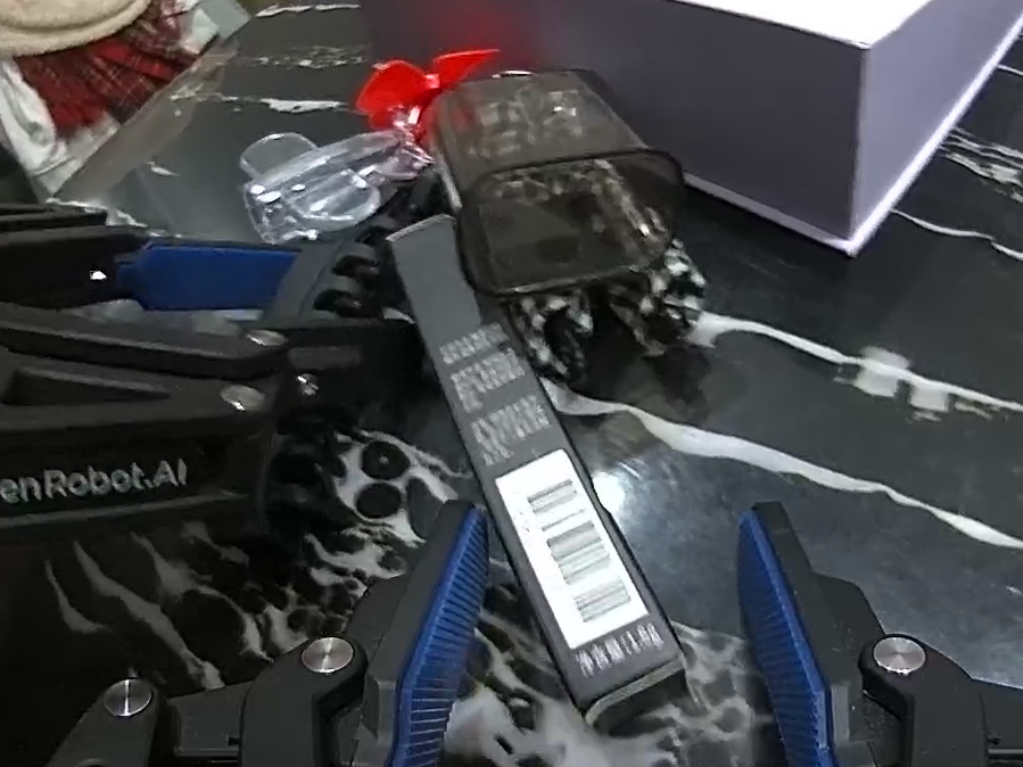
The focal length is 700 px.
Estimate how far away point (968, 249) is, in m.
0.17
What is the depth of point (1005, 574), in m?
0.11
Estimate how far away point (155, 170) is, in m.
0.27
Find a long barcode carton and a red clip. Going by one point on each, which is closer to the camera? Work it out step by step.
Long barcode carton: at (604, 628), depth ≈ 9.8 cm
Red clip: at (402, 93), depth ≈ 20.2 cm
Depths: 9.8 < 20.2
Answer: long barcode carton
